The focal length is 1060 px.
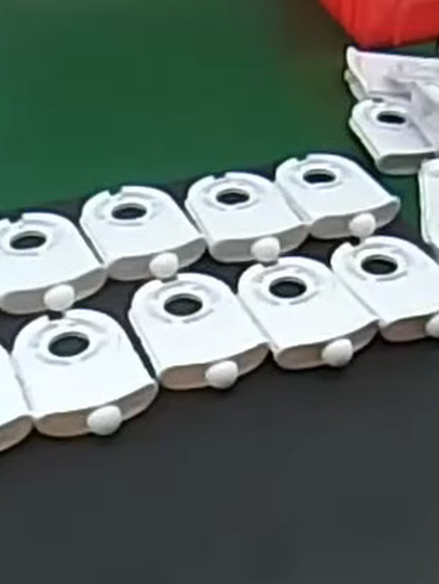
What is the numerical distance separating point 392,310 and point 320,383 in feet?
0.181

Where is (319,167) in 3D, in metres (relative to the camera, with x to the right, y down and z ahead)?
(0.064, -0.080, 0.670)

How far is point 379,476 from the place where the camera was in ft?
1.653

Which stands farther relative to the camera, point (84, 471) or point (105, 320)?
point (105, 320)

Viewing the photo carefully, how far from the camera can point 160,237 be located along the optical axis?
0.607 m

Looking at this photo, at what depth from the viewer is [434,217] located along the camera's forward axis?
24.97 inches

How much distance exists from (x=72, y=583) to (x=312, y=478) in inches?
4.69

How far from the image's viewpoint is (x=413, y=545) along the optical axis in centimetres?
48.4

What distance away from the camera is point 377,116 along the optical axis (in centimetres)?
71.8

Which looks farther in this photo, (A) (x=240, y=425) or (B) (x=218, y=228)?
(B) (x=218, y=228)

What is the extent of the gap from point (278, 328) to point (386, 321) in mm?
57

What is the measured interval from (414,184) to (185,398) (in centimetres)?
22.9

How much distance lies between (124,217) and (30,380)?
0.453 ft

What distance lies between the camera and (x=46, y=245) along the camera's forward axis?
60.7 centimetres

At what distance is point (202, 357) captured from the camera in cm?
53.1

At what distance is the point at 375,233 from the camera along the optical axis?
625mm

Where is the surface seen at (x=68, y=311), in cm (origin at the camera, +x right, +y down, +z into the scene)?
(-8.0, 1.0, 56.6)

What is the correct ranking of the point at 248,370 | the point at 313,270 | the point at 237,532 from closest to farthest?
1. the point at 237,532
2. the point at 248,370
3. the point at 313,270

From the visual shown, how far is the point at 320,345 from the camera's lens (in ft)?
1.768

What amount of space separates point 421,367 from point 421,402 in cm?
2.1

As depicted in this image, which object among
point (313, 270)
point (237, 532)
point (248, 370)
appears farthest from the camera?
point (313, 270)

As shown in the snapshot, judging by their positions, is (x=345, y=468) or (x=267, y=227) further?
(x=267, y=227)

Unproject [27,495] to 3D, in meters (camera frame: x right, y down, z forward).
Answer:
(-0.086, 0.091, 0.487)
